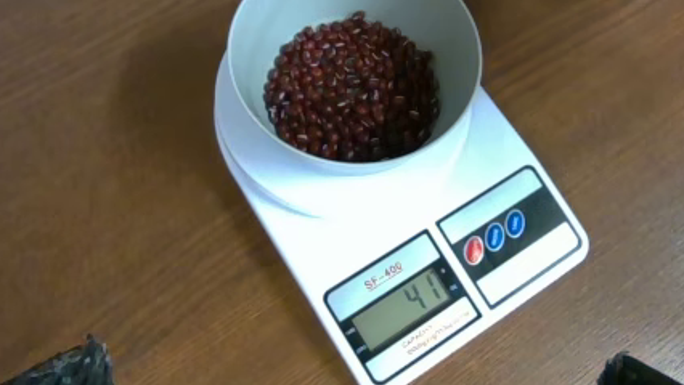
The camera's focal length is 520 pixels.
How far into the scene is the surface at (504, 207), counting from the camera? 11.4 inches
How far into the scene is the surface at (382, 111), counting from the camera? 10.8 inches
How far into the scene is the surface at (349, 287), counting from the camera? 10.8 inches
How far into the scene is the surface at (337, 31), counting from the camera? 11.6 inches
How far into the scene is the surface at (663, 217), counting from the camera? 12.3 inches
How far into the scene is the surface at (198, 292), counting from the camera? 11.5 inches
